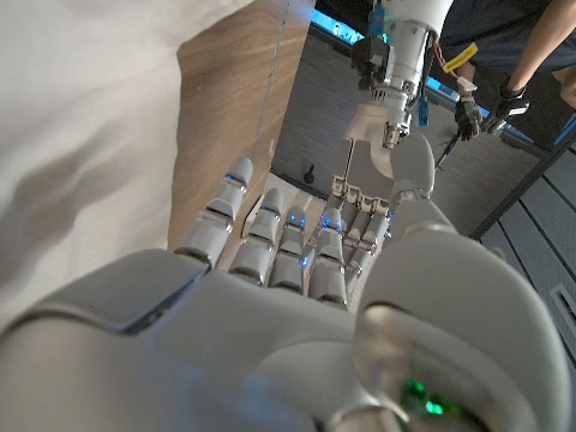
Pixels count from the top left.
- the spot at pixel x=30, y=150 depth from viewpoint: 16.3cm.
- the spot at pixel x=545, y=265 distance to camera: 132.0cm.
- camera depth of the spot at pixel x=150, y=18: 20.3cm.
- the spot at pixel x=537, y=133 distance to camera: 145.1cm.
